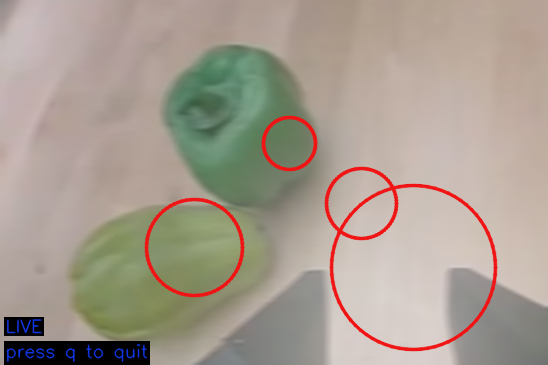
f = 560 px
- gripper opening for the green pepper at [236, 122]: 0.068 metres
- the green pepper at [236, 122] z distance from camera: 0.270 metres
